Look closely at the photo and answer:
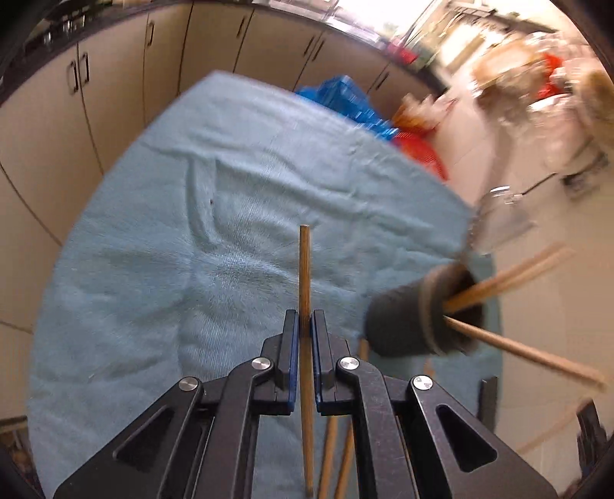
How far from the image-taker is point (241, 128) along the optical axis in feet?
0.897

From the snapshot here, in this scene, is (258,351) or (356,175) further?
(356,175)

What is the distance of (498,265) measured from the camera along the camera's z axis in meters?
0.524

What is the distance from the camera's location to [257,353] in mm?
181

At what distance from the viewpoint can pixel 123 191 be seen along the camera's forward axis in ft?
0.587

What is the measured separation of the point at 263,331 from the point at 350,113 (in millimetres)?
685

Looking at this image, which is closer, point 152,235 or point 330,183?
point 152,235

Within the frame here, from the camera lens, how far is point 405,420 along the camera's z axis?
6.1 cm

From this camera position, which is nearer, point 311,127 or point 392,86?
point 311,127

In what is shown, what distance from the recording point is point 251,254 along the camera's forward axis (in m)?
0.214

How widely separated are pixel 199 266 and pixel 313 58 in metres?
1.243

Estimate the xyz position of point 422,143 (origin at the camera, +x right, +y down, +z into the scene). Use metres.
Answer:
(0.445, -0.428, 0.745)

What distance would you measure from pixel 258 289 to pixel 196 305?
57mm

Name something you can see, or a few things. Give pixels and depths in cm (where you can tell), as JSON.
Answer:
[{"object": "chopsticks", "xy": [512, 272]}, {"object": "single chopstick", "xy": [304, 268]}, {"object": "dark holder", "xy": [422, 318], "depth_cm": 16.8}, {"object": "blue cloth", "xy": [153, 268], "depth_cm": 17.0}]

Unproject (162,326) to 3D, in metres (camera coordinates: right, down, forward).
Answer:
(-0.113, 0.056, 0.157)

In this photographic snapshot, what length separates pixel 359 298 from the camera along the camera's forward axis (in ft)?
0.799

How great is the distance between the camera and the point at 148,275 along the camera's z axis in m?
0.166

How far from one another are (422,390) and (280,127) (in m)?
0.342
